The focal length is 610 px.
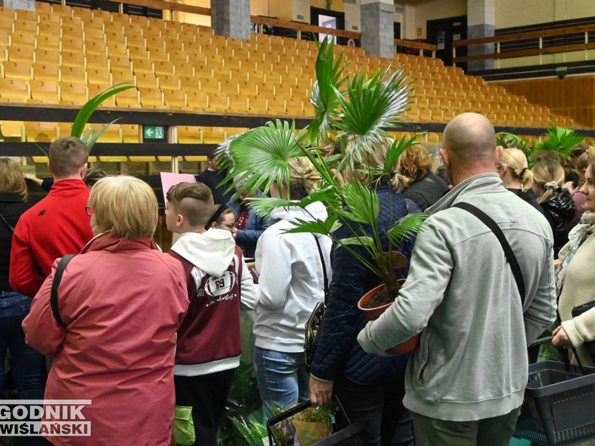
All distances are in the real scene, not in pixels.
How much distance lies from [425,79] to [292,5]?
4880mm

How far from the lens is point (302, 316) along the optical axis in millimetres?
2551

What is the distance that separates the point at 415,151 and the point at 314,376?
60.8 inches

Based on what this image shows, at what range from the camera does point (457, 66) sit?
1713 cm

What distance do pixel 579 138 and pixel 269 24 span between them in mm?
8862

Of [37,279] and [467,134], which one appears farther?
[37,279]

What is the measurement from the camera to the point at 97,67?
313 inches

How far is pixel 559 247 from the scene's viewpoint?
3680 millimetres

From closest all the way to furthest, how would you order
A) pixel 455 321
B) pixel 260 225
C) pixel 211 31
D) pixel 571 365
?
pixel 455 321 < pixel 571 365 < pixel 260 225 < pixel 211 31

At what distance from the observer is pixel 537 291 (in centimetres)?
176

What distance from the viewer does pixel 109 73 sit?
25.7 ft

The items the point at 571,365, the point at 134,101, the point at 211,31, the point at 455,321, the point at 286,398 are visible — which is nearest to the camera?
the point at 455,321

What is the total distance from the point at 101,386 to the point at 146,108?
5164 millimetres

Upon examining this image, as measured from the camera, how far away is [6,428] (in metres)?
2.77

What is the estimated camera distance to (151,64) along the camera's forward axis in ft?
28.2

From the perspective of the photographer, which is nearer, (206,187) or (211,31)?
(206,187)

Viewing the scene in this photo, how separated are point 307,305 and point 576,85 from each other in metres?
14.7

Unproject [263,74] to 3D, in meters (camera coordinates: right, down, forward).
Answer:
(-0.56, -2.43, 9.99)

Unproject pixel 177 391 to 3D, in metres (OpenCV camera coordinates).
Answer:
(-0.44, 0.61, 2.22)

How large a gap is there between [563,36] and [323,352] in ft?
52.0

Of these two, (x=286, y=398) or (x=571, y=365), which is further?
(x=286, y=398)

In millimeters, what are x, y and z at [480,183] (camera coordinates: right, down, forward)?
(492, -107, 1658)

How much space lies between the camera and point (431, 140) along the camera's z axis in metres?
9.60
